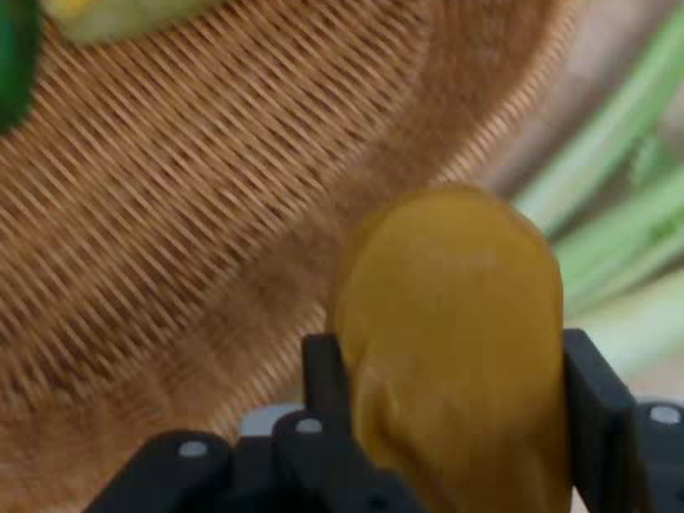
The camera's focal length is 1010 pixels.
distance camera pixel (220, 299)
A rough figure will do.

36 cm

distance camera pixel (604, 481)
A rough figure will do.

16 cm

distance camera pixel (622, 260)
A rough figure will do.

35 cm

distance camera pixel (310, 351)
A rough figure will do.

18 cm

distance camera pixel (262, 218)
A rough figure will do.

37 cm

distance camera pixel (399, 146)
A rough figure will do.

37 cm

